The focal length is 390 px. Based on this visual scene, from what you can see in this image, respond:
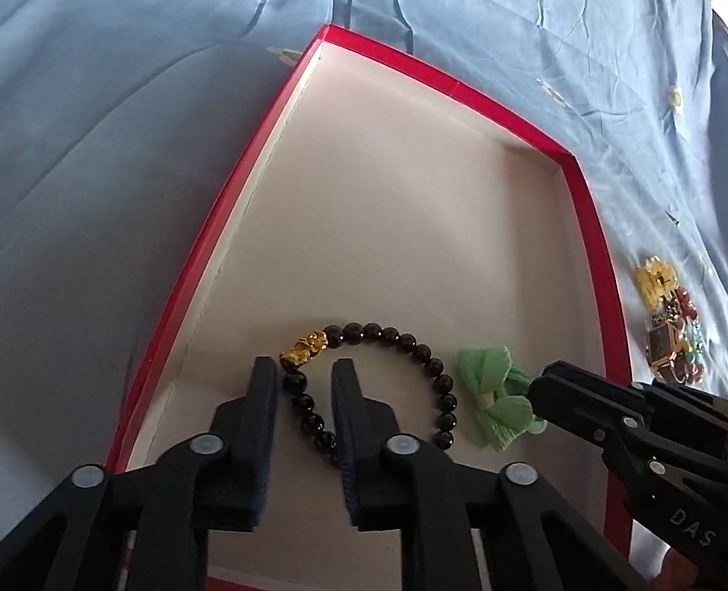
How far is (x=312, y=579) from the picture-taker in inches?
4.04

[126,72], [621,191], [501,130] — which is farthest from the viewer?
[621,191]

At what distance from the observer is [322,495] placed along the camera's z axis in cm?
11.7

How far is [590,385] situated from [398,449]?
0.343ft

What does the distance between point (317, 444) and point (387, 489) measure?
0.182 ft

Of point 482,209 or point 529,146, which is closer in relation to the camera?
point 482,209

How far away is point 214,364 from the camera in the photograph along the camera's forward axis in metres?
0.122

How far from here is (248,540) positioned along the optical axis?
101 mm

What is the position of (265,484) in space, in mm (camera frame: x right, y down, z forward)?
(-19, 39, 73)

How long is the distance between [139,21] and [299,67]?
15.5 centimetres

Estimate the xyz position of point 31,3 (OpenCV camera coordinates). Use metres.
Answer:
(-0.266, -0.245, 0.165)

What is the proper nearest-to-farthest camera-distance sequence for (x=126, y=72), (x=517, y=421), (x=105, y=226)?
(x=105, y=226)
(x=517, y=421)
(x=126, y=72)

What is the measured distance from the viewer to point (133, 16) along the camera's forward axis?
0.202m

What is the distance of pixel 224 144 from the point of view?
156mm

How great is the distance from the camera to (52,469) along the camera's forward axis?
0.260ft

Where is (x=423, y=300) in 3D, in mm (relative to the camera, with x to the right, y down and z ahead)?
(26, 2, 171)

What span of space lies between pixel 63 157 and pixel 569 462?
271mm

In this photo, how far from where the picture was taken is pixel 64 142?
127mm

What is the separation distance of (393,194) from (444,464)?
146 millimetres

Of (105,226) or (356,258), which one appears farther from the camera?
(356,258)

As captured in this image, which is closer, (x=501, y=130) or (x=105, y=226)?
(x=105, y=226)

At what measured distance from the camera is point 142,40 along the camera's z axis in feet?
0.630

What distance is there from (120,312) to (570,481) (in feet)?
0.686
